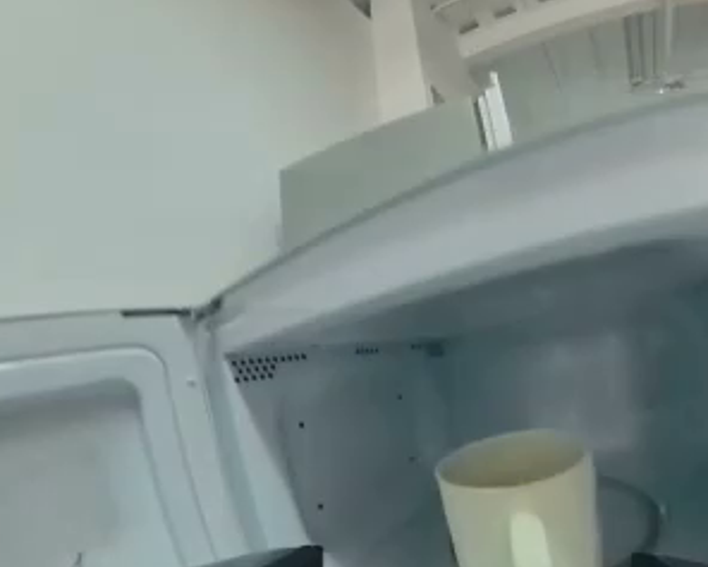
the surface at <187, 202>-the surface at <321, 290> closer to camera - the surface at <321, 290>
depth reading for the surface at <209, 309> - 22.4 centimetres
dist the surface at <300, 458> to the surface at <295, 180> - 76.3 centimetres
camera range to the surface at <230, 374> - 21.6 centimetres
depth reading for the surface at <300, 458> - 24.2 centimetres
the surface at <321, 290> ↔ the surface at <175, 415> distance - 11.4 centimetres
camera-to-surface at <175, 415> distance - 19.6 centimetres
depth at the surface at <295, 180> - 90.8 centimetres
